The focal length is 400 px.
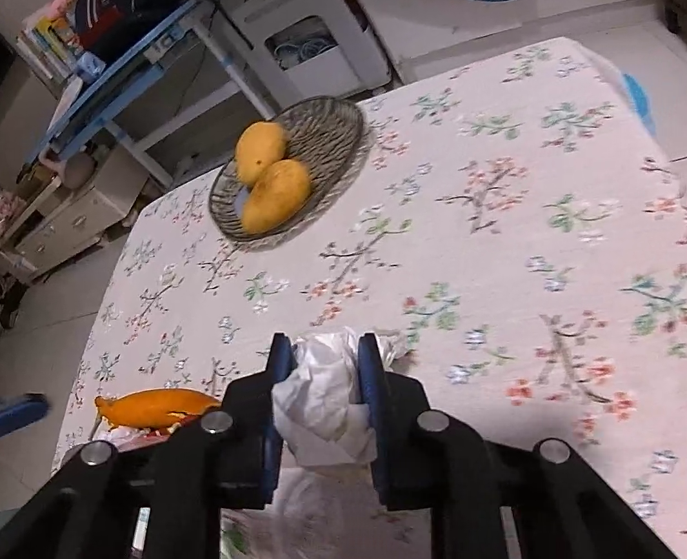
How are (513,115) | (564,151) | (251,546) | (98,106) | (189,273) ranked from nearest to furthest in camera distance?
(251,546) < (564,151) < (513,115) < (189,273) < (98,106)

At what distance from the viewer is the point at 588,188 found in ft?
0.581

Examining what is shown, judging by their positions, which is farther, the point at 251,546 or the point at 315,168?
the point at 315,168

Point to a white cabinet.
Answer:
(318, 30)

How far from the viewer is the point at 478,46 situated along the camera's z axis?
0.942 m

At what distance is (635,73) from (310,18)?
34.99 inches

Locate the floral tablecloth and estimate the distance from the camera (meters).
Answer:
(551, 217), 0.183 meters

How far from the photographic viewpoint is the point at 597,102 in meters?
0.198

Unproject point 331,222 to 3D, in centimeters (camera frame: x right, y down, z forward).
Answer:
(-0.8, -3.8, 26.6)

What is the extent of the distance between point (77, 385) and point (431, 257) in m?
0.350

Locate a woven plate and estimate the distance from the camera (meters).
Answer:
[331, 121], 0.304 meters

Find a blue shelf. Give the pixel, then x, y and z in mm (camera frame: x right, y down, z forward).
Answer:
(131, 69), at (-554, -545, 827)

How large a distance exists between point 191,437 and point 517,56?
32.7 centimetres

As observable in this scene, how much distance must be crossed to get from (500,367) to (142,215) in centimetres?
43.8

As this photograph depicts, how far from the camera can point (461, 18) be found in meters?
0.875

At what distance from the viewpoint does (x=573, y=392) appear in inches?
5.39

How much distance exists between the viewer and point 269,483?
70mm

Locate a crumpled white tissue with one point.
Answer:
[322, 398]

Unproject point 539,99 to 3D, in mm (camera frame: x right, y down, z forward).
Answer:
(135, -119, 225)

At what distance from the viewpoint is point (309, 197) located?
0.932 ft

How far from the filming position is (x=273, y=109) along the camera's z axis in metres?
1.236
